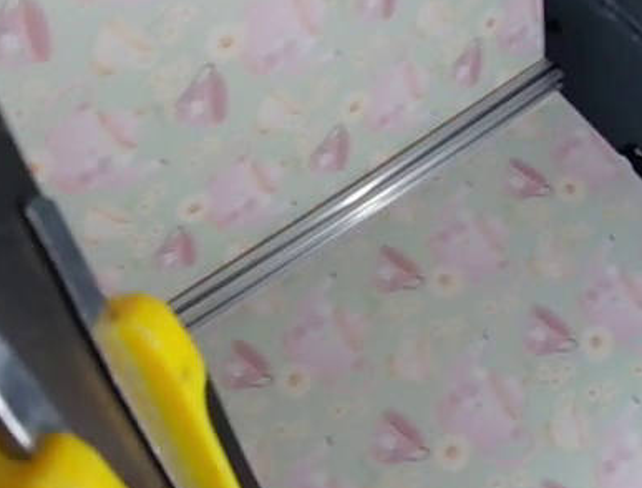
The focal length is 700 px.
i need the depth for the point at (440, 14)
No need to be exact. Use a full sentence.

The point at (440, 14) appears at a camera distance of 29 inches.

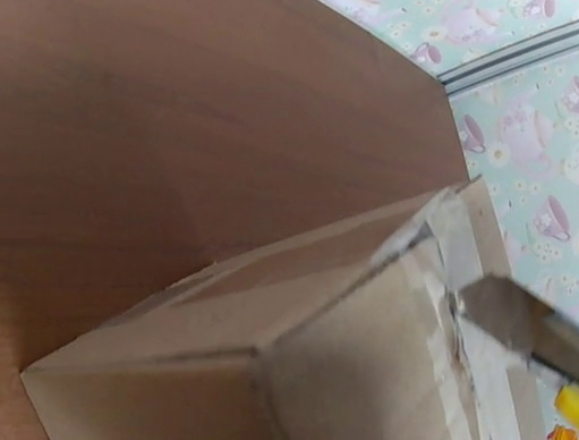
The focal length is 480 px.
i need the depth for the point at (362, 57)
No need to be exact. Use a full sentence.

The point at (362, 57) appears at a camera distance of 19 inches.

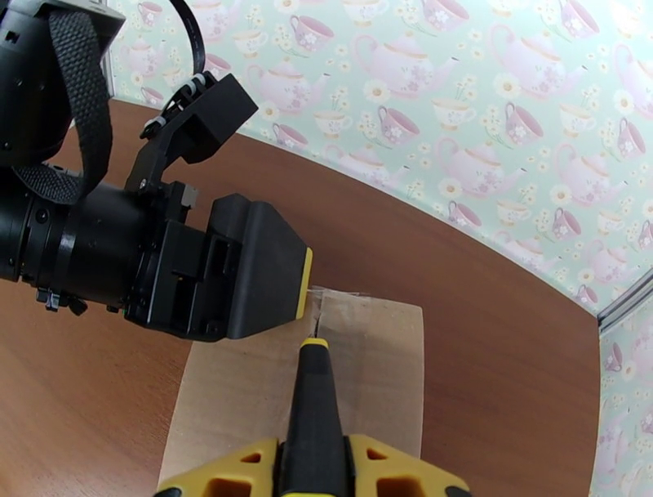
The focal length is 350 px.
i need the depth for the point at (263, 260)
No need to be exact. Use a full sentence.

The point at (263, 260) appears at a camera distance of 6 inches.

